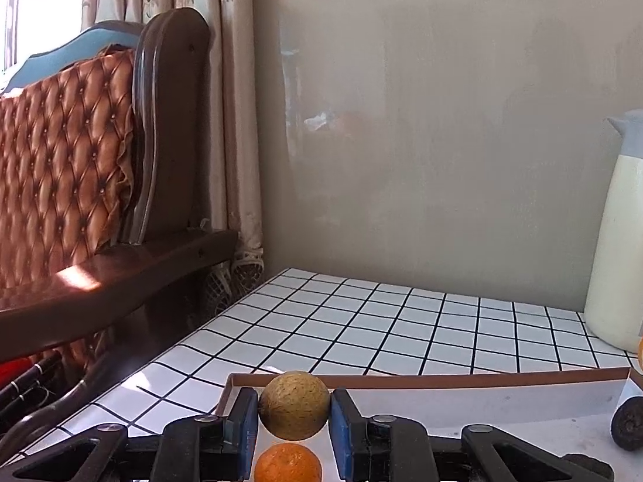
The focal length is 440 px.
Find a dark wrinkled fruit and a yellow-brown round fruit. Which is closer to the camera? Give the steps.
Dark wrinkled fruit: at (638, 420), depth ≈ 24.4 cm
Yellow-brown round fruit: at (296, 398), depth ≈ 13.5 cm
Comparison: 13.5 < 24.4
Answer: yellow-brown round fruit
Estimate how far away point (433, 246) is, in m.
0.60
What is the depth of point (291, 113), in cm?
62.4
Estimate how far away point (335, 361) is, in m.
0.41
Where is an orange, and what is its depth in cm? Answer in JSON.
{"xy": [286, 475], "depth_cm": 23.0}
